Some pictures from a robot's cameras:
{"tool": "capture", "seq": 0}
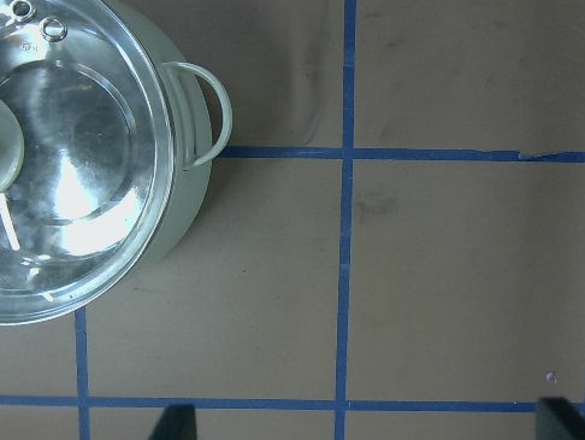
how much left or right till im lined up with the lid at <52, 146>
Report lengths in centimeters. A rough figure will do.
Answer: Left by 22 cm.
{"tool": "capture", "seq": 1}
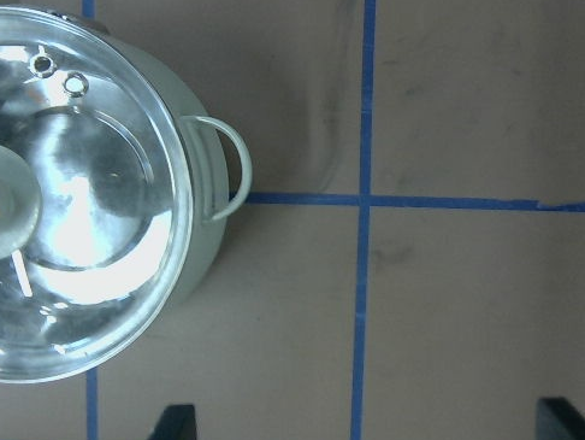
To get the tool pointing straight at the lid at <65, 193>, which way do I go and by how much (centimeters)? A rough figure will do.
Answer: Left by 20 cm, up by 4 cm.
